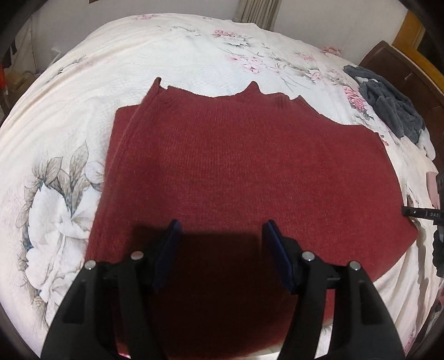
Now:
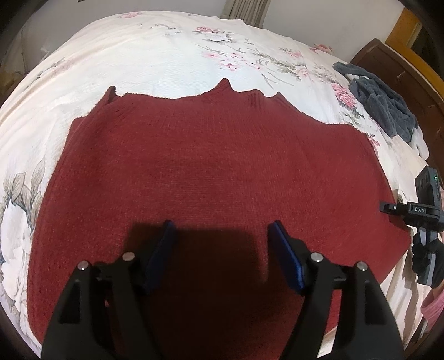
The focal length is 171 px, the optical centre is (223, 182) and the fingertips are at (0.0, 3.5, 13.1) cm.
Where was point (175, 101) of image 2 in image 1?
[213, 99]
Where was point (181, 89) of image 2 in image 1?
[214, 89]
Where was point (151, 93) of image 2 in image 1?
[189, 90]
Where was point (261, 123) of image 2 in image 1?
[289, 122]
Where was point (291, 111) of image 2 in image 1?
[311, 113]
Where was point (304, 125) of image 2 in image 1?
[324, 125]
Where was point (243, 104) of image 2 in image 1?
[271, 105]
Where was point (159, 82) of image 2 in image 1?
[192, 82]
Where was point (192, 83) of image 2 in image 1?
[222, 84]
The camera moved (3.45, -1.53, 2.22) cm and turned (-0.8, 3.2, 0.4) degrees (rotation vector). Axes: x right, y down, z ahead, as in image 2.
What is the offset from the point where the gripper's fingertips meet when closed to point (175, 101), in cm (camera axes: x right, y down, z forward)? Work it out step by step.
In image 1: (213, 99)
Lens distortion: too large to triangulate
Depth ≈ 19.6 cm
Right of the camera ≈ -6.2 cm
Down from the camera ≈ -10.4 cm
Offset = (right, down, depth) − fingertips = (-6.2, -10.4, 19.6) − (0.0, 3.5, 13.1) = (-6.2, -13.9, 6.5) cm
Is that point where the fingertips would close? no
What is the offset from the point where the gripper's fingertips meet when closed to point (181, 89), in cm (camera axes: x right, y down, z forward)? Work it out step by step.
In image 1: (214, 89)
Lens distortion: too large to triangulate
Depth ≈ 23.4 cm
Right of the camera ≈ -6.5 cm
Down from the camera ≈ -14.7 cm
Offset = (right, down, depth) − fingertips = (-6.5, -14.7, 23.4) − (0.0, 3.5, 13.1) = (-6.5, -18.2, 10.3) cm
Is that point where the fingertips would close? no
